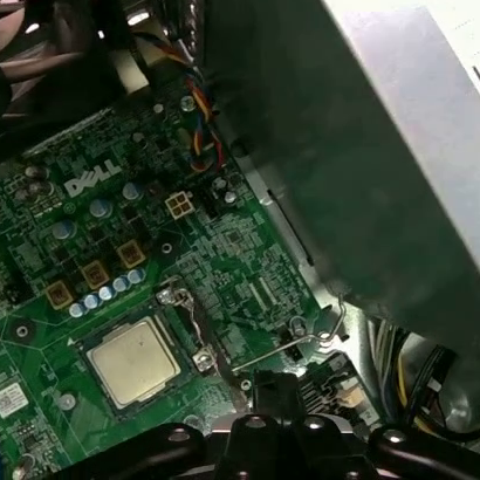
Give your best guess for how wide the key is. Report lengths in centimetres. I don't see a key.
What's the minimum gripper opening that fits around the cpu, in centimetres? Looks like 3.5 cm.
